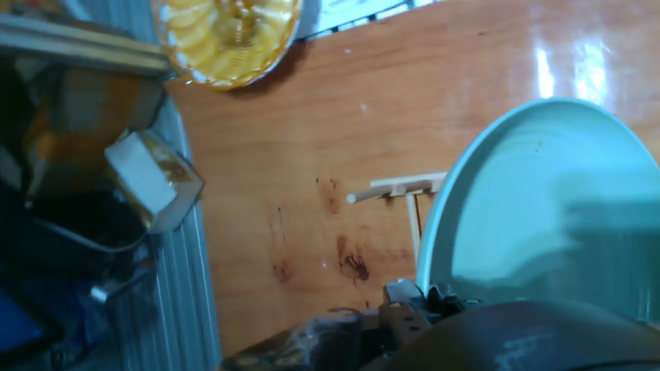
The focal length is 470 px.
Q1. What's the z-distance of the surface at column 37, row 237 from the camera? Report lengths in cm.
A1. around 56.1cm

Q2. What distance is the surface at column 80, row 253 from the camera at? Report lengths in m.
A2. around 0.573m

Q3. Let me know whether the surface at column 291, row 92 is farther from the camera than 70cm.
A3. no

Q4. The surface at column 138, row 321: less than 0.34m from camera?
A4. no

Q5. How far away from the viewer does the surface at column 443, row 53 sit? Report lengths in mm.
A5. around 469mm

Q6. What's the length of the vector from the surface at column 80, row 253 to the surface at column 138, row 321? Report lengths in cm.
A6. around 18.6cm

